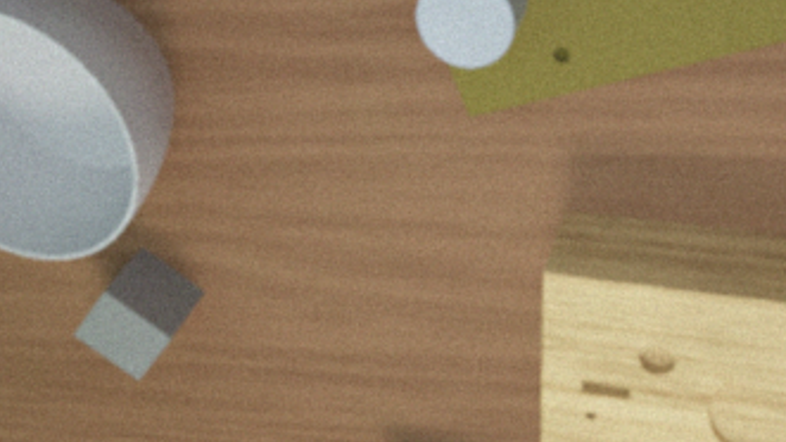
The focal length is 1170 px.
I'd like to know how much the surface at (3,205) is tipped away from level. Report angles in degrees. 82
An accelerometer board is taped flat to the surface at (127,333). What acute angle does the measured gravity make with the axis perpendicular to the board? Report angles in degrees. 0
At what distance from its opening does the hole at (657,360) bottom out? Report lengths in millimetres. 5
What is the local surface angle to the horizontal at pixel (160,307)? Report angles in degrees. 90
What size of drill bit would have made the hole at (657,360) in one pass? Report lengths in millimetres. 13
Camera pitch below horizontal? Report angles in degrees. 52
